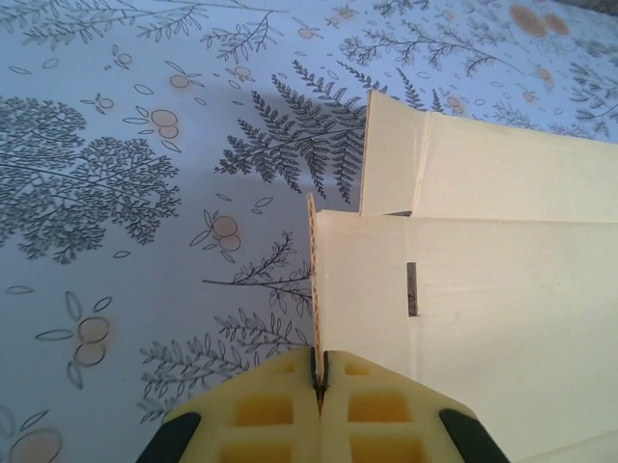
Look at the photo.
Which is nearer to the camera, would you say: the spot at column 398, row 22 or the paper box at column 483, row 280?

the paper box at column 483, row 280

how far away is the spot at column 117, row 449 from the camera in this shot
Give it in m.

0.119 metres

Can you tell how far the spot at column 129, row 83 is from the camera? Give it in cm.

17.4 centimetres

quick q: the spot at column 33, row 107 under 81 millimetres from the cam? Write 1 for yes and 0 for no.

0

